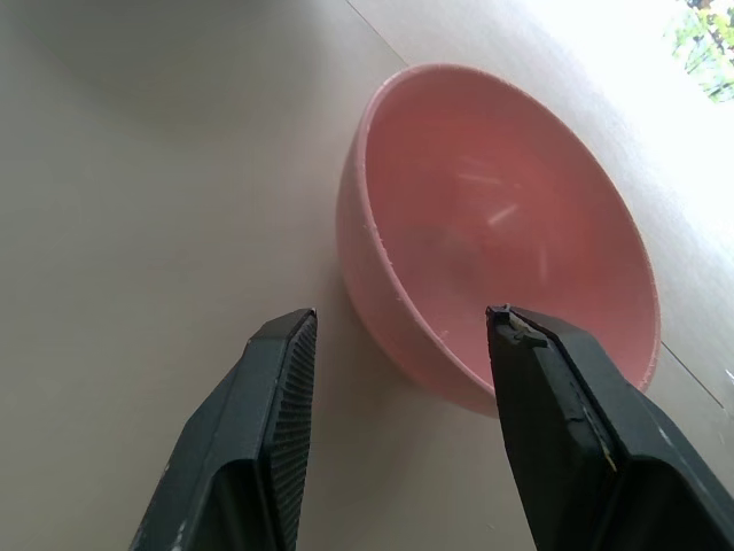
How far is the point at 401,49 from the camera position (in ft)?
0.868

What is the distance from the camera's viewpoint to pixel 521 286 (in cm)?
20.5

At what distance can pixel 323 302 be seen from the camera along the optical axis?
0.173 m

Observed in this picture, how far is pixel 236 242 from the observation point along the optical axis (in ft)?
0.546

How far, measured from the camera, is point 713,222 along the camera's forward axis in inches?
15.59

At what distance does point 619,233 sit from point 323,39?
0.171m

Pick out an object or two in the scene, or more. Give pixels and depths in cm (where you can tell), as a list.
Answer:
- tan table (139, 194)
- pink bowl (505, 217): 21.1 cm

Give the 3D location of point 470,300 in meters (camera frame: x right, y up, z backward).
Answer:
(0.048, -0.011, -0.201)

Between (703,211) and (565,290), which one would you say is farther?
(703,211)

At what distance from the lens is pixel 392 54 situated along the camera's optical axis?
259mm

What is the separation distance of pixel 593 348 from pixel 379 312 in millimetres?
67

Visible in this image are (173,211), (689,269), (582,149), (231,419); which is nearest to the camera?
(231,419)

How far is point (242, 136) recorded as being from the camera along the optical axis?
18.5 cm

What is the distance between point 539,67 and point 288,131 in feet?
0.816

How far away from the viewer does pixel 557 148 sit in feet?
0.644

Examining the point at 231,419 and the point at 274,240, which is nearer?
the point at 231,419

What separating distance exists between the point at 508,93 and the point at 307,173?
8.8 cm

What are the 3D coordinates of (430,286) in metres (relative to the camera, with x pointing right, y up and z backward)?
(0.030, -0.005, -0.197)
